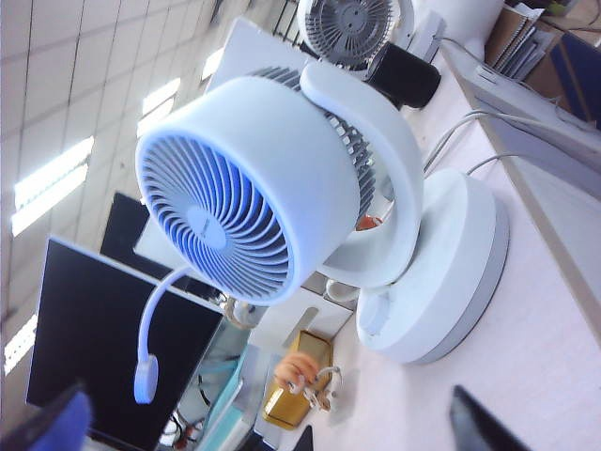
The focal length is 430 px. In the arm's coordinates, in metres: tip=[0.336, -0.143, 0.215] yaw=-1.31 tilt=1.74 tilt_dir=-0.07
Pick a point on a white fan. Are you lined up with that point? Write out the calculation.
White fan: pixel (282, 188)
Where the gripper would land if lowered straight down: below the picture
Offset right in the picture ≈ 0.014 m
Offset up in the picture ≈ 0.233 m
Picture right, in the arm's axes = (cos(yaw), sin(yaw)) = (cos(-1.31), sin(-1.31)) = (0.258, -0.966)
Picture up, in the arm's axes = (-sin(yaw), cos(yaw)) = (0.966, 0.258)
Move = offset right × picture right + offset up × picture up = 0.014 × (0.258, -0.966) + 0.233 × (0.966, 0.258) = (0.229, 0.047) m
Target = tip + move = (0.336, -0.143) + (0.229, 0.047) = (0.565, -0.096) m
Distance to move = √(0.229² + 0.047²) = 0.234 m
Lined up (within 0.02 m)? 0.234 ≥ 0.02, so no
